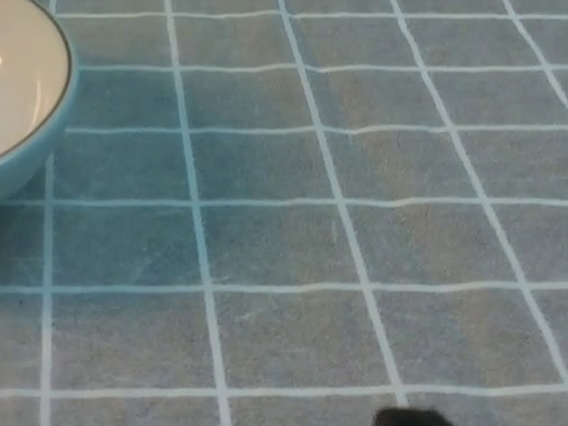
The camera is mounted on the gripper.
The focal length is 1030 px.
<question>Work out how far point <180, 63> is from the camera's viewpoint. Report lengths in inches.</question>
<answer>Close to 16.0 in.</answer>
<question>What's the depth to point <100, 308>, in inches?</question>
<answer>12.0 in.</answer>
<question>How much is the distance from point <475, 297> to point <329, 419>, in inches?</question>
<answer>I'd say 2.8 in.</answer>
<question>Find the depth of point <329, 419>. Report lengths in inches.</question>
<answer>It's roughly 11.4 in from the lens.</answer>
<question>How far apart, point to point, are point <360, 289> and point <100, 308>, in inches?</question>
<answer>My estimate is 3.2 in.</answer>
